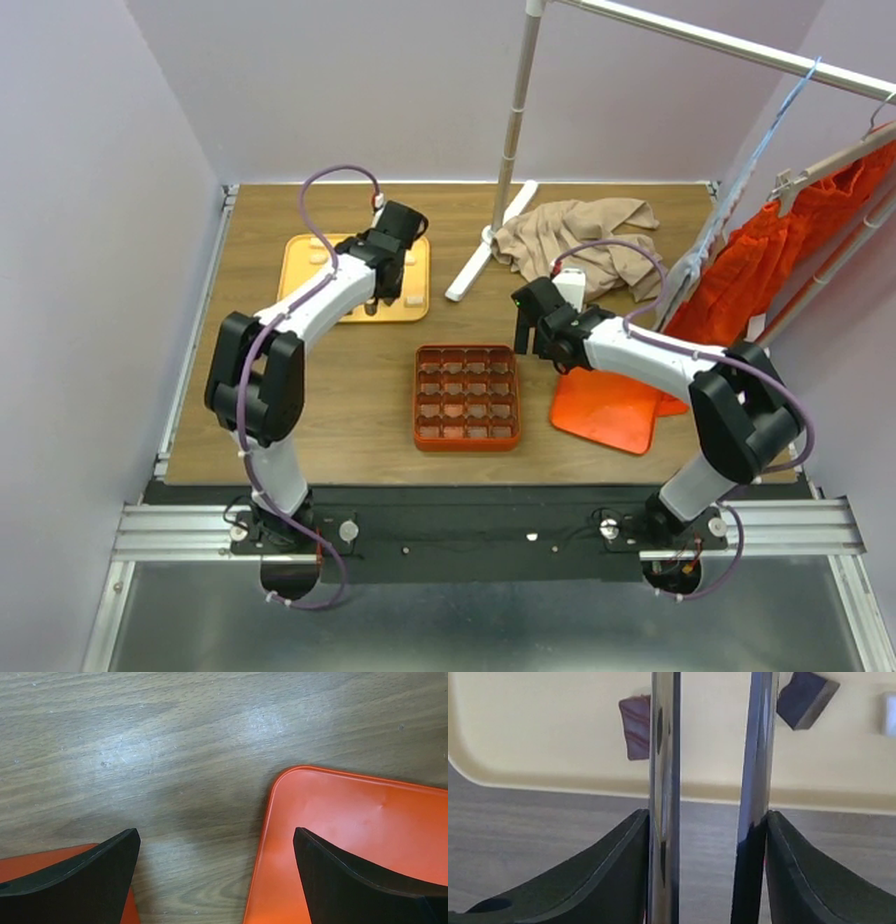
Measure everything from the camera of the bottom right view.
**Give me the fingertip distance to the yellow tray seen at (494, 713).**
Estimated at 19.5 cm.

